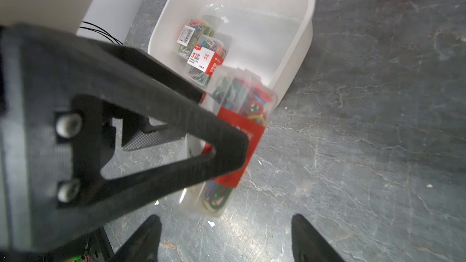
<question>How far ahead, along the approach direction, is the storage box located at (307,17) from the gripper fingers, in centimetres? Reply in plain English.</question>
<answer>Around 13.4 cm to go.</answer>
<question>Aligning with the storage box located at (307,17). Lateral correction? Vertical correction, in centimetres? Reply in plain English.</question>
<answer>Just 7.4 cm right and 8.3 cm up.</answer>
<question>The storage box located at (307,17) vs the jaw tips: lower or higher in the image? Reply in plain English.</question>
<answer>The storage box located at (307,17) is higher in the image.</answer>
